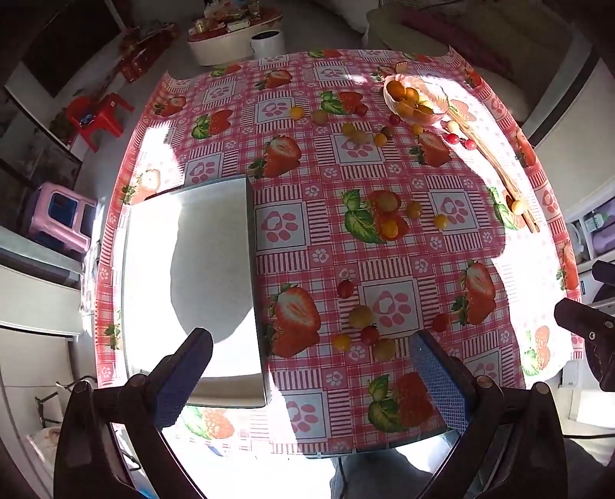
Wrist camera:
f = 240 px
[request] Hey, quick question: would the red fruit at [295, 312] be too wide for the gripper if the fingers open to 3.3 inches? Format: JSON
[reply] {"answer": false}
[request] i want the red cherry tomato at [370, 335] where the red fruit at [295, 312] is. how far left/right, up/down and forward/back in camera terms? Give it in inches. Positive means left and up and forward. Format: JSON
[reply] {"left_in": 3, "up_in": 1, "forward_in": 1}
